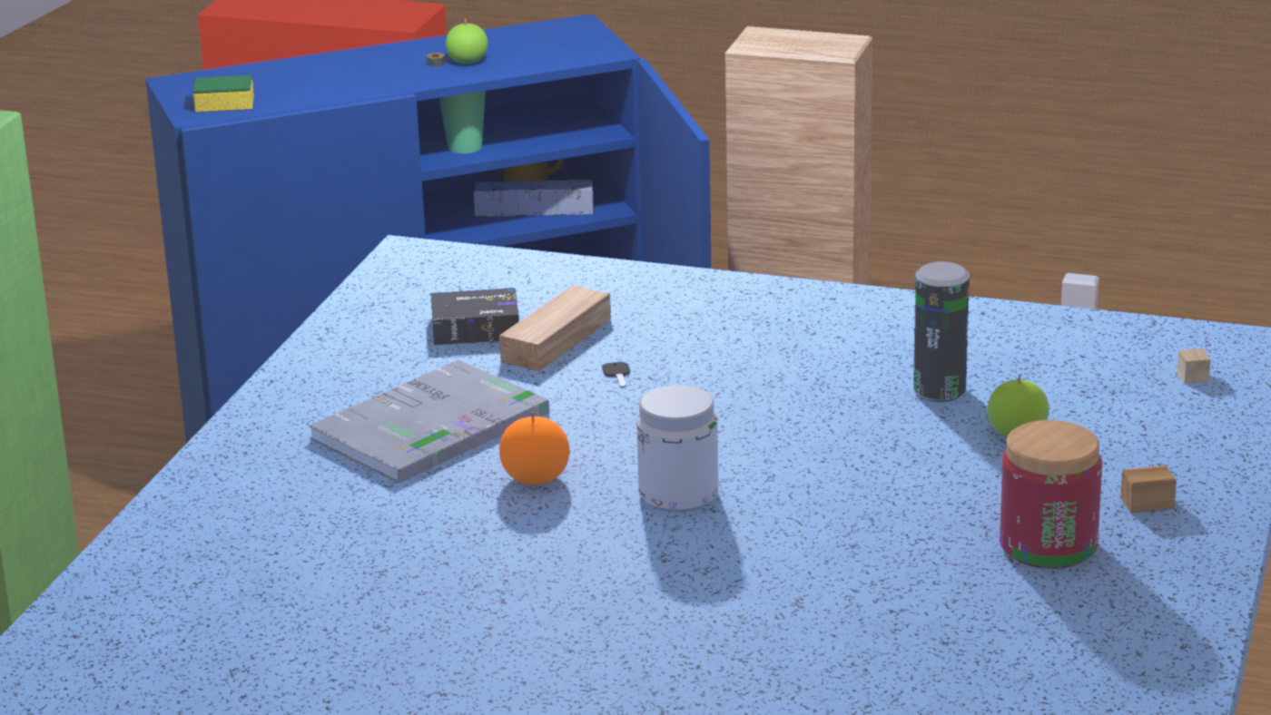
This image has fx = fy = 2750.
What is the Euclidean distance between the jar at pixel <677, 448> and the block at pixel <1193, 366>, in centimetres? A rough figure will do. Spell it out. Fifty-eight centimetres
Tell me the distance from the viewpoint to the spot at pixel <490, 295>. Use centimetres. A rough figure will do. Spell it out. Two hundred ninety-four centimetres
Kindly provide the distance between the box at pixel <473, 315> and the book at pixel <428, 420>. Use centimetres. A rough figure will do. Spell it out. Twenty-one centimetres
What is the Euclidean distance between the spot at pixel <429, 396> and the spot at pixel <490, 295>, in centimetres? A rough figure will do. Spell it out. Twenty-one centimetres
